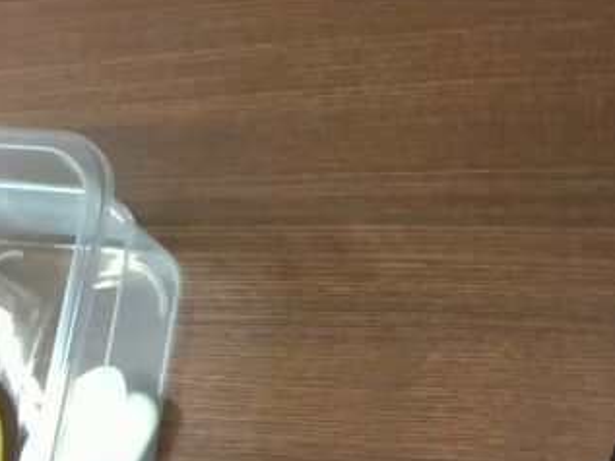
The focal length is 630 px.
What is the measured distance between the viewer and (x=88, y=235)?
181 mm

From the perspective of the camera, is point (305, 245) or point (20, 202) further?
point (305, 245)

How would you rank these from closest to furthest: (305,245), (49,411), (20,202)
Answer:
1. (49,411)
2. (20,202)
3. (305,245)

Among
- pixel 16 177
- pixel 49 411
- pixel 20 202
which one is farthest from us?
pixel 20 202

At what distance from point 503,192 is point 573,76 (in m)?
0.06

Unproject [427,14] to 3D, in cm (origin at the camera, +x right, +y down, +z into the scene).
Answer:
(5.7, -10.2, 29.9)

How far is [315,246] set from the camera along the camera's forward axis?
0.895 ft

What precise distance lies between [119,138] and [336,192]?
0.366ft

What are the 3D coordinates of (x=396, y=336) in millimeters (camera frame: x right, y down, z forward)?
(36, 43, 256)

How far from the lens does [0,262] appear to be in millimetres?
294

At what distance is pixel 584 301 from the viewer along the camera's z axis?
0.25m

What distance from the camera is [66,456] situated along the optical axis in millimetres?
248

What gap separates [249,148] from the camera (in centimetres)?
29.2

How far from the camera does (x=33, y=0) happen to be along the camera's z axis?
342 millimetres

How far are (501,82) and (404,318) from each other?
115mm

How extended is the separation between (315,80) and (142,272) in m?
0.12

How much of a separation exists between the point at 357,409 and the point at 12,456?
0.15 meters

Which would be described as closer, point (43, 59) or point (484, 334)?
point (484, 334)

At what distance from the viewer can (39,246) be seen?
0.958ft

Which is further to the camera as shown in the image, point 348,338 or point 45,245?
point 45,245

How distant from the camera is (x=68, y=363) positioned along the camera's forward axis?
171 millimetres

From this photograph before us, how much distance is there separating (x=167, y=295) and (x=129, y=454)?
0.222 ft

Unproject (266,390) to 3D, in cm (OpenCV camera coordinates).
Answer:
(-1.7, 6.6, 25.8)
